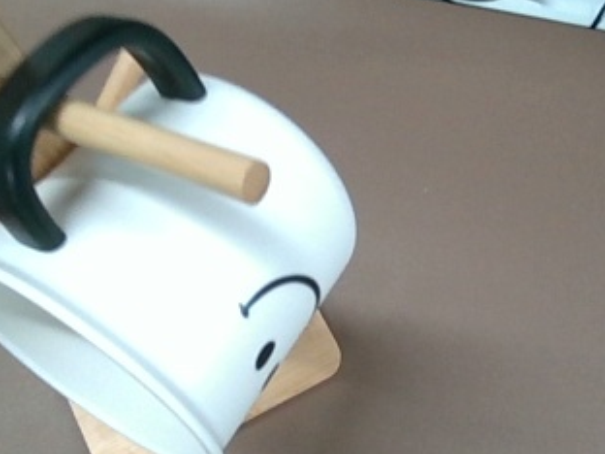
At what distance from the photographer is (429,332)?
474 mm

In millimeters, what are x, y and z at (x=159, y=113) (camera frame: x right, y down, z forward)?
(-38, -31, 206)

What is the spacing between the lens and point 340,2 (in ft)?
1.786

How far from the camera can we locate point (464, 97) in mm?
520

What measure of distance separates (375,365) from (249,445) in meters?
0.091

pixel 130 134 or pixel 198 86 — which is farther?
pixel 198 86

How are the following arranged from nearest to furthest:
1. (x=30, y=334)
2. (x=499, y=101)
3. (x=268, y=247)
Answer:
(x=268, y=247)
(x=30, y=334)
(x=499, y=101)

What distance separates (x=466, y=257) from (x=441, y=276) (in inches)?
0.85

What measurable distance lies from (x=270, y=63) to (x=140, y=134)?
14.87 inches

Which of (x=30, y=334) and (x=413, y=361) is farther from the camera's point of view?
(x=413, y=361)

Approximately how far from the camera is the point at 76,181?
0.202m

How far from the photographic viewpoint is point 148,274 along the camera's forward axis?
0.624ft

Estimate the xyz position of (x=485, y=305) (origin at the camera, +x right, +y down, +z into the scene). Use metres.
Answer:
(0.118, 0.051, 0.478)

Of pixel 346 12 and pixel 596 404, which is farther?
pixel 346 12

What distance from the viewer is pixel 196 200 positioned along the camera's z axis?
0.198 metres

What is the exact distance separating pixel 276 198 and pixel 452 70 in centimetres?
35.4

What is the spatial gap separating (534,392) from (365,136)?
201mm

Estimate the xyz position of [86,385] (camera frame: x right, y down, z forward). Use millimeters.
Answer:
(-74, 54, 259)

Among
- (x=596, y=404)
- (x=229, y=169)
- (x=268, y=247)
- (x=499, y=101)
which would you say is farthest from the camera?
(x=499, y=101)

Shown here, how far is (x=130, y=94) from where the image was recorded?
0.705 ft

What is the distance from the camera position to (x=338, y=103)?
523 mm

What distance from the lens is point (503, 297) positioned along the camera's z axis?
479 mm

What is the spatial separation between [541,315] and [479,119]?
14.1cm
